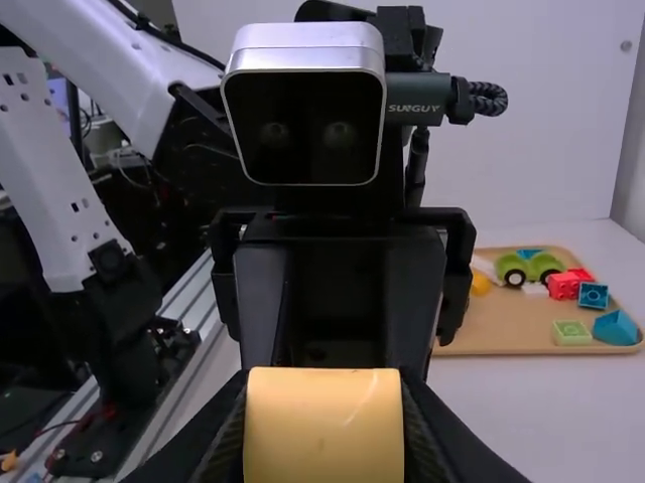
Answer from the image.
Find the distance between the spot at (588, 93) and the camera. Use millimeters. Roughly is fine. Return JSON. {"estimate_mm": 670}
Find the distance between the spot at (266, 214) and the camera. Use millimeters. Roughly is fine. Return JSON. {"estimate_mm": 150}
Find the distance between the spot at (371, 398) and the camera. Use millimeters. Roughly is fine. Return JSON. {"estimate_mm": 79}
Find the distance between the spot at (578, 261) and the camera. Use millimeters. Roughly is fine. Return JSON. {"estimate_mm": 627}
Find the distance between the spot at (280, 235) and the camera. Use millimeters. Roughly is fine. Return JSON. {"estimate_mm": 136}
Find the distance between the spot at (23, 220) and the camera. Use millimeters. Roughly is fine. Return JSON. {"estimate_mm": 327}
